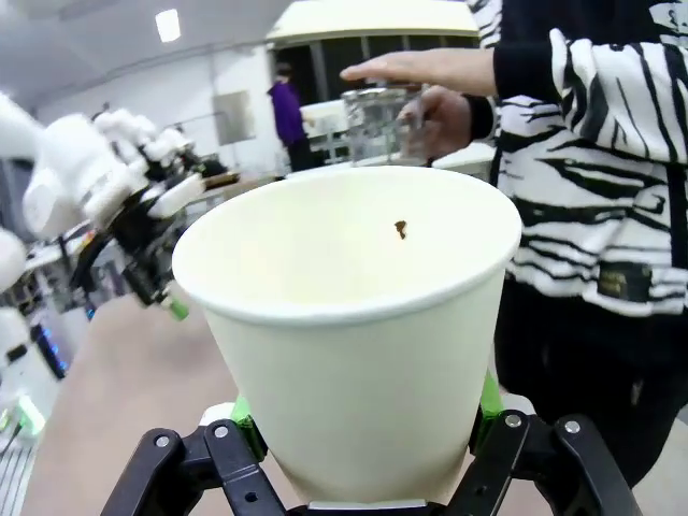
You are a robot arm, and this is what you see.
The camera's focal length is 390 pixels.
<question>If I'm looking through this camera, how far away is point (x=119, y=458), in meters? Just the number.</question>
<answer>0.38</answer>
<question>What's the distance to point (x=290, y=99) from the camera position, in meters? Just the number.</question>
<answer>3.76</answer>
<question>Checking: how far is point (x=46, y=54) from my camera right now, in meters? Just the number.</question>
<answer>2.67</answer>
